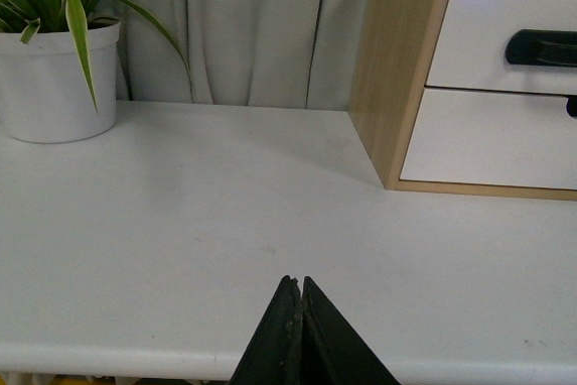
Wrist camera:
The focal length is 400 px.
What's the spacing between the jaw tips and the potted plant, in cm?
43.4
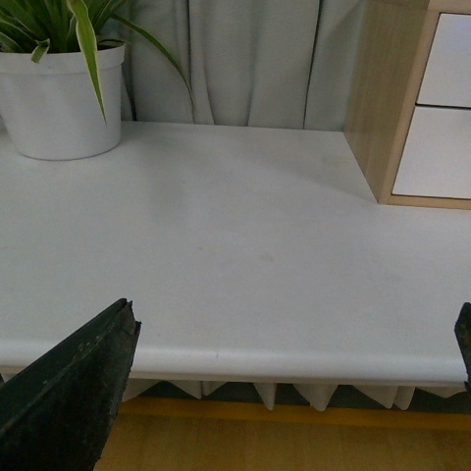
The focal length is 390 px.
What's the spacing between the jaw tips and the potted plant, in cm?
44.9
